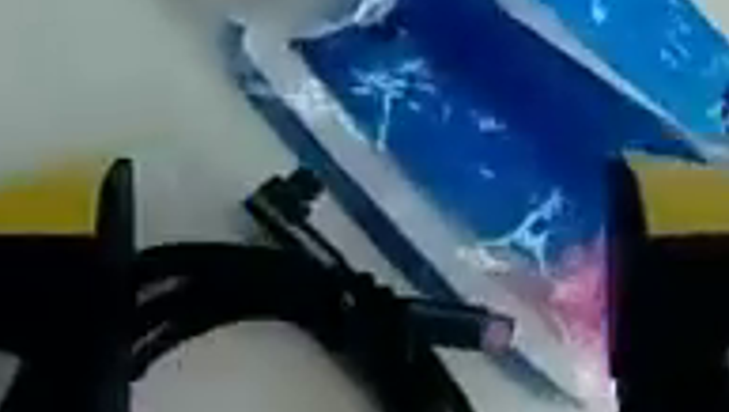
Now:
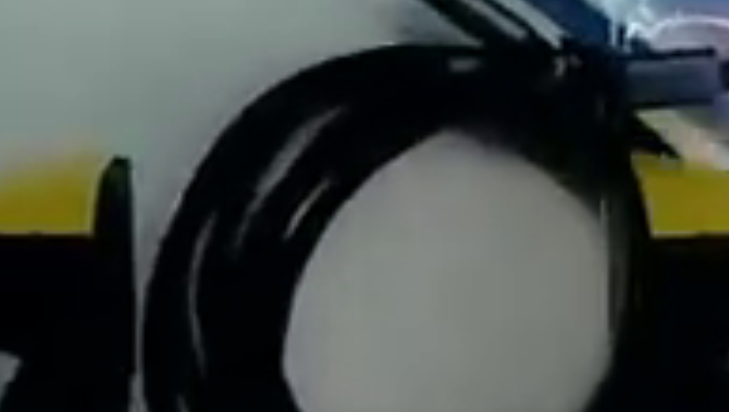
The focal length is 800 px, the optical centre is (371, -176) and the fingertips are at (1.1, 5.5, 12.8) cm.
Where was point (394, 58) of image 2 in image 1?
[227, 257]
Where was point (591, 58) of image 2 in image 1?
[378, 300]
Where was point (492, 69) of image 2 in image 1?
[306, 281]
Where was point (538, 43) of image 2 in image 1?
[344, 272]
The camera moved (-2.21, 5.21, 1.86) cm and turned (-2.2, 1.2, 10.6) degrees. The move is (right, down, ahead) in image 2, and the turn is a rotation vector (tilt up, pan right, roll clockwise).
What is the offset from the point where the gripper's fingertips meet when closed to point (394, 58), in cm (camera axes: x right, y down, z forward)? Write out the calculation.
Same point in image 1: (227, 257)
Lens distortion: too large to triangulate
Depth by eye ≈ 14.1 cm
Right of the camera ≈ 0.4 cm
Down from the camera ≈ 4.3 cm
Offset = (right, down, depth) - fingertips = (0.4, 4.3, 14.1) - (1.1, 5.5, 12.8) = (-0.7, -1.2, 1.3) cm
Would the fingertips close on that exact spot? maybe
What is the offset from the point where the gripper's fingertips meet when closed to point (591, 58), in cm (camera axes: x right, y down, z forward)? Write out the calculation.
Same point in image 1: (378, 300)
Lens distortion: too large to triangulate
Depth by eye ≈ 13.4 cm
Right of the camera ≈ 3.9 cm
Down from the camera ≈ 4.2 cm
Offset = (right, down, depth) - fingertips = (3.9, 4.2, 13.4) - (1.1, 5.5, 12.8) = (2.8, -1.3, 0.6) cm
Would the fingertips close on that exact spot? maybe
